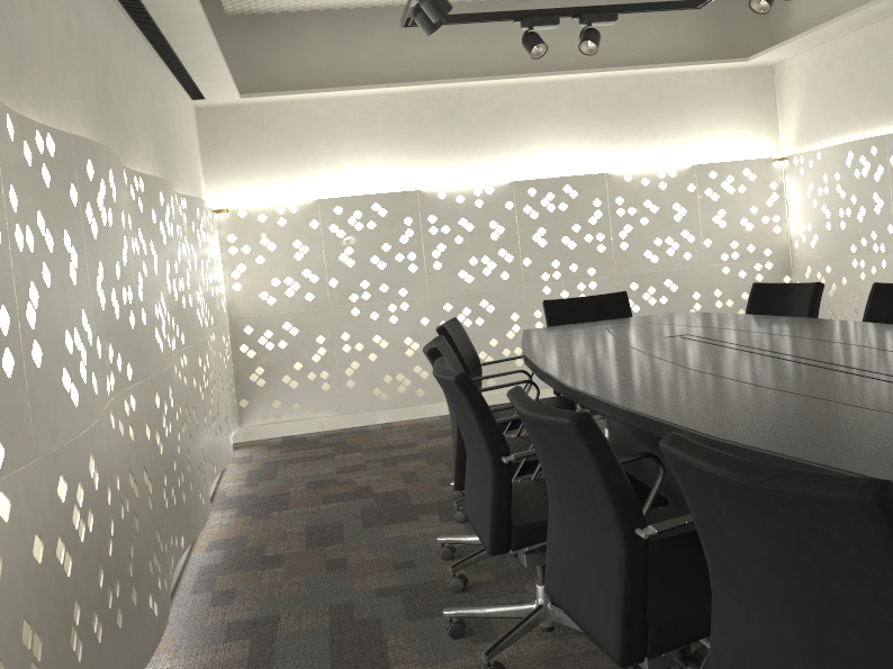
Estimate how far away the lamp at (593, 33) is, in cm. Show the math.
Edges: (593, 13), (593, 55)
Physical size ≈ 19.5 cm
Apparent size = 55 - 13 = 42 px
Focal length ≈ 1000 px
Depth = focal length * physical size / apparent size = 1000 * 19.5 / 42 = 464.3 cm
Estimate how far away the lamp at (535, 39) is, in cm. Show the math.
Edges: (535, 17), (535, 60)
Physical size ≈ 19.9 cm
Apparent size = 60 - 17 = 43 px
Depth = focal length * physical size / apparent size = 1000 * 19.9 / 43 = 462.8 cm
